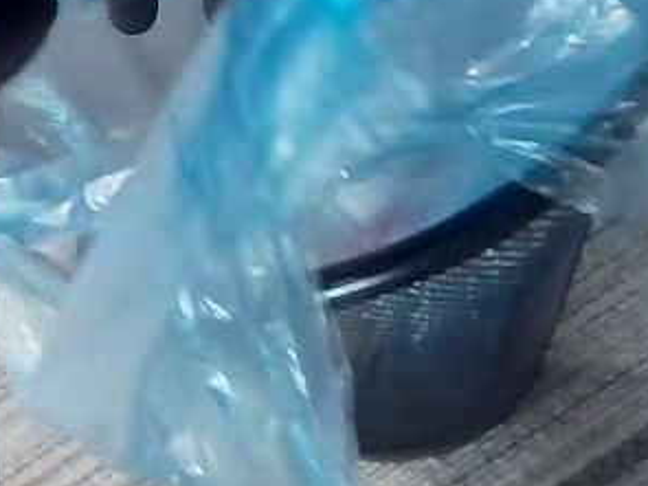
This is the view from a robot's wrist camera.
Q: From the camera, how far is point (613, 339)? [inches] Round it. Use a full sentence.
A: From where the picture was taken, point (613, 339) is about 21 inches away.
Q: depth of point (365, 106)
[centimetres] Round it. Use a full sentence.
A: The z-distance from the camera to point (365, 106) is 14 centimetres.
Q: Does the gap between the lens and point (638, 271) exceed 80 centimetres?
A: no
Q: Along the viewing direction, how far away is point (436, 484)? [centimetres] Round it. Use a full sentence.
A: Point (436, 484) appears at a camera distance of 51 centimetres.
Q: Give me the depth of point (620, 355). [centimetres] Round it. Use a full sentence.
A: From the lens, point (620, 355) is about 54 centimetres away.
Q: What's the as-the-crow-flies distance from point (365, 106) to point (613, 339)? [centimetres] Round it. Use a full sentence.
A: Going straight from point (365, 106) to point (613, 339) covers 45 centimetres.
